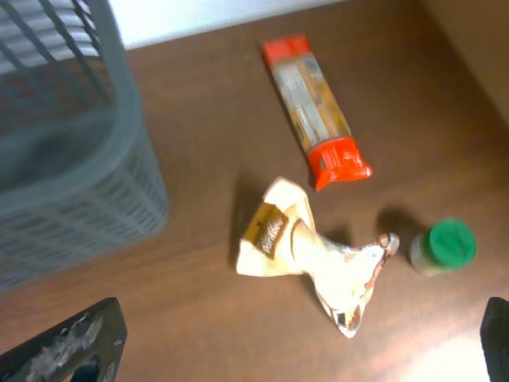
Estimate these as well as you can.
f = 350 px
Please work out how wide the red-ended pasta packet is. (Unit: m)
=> About 0.080 metres
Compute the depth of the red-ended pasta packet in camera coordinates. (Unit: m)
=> About 0.541 metres
